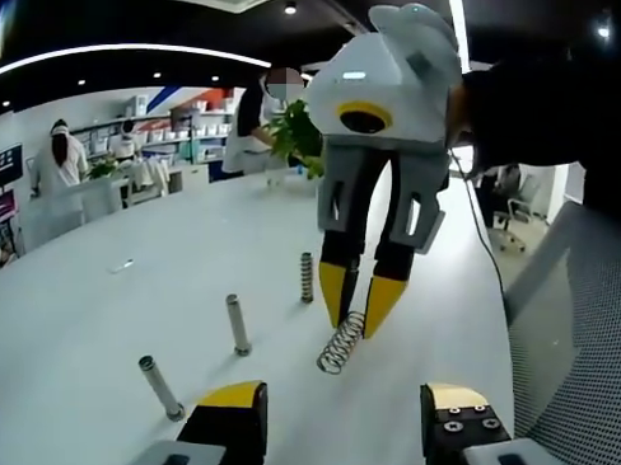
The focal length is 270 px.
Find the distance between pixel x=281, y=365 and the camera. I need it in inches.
8.4in
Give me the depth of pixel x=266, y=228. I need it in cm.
57.7cm
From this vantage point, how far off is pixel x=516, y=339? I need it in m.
0.226m
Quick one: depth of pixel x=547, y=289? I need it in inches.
8.6in
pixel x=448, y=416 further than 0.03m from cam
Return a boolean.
True
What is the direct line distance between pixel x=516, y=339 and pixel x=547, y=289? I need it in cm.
7.3cm
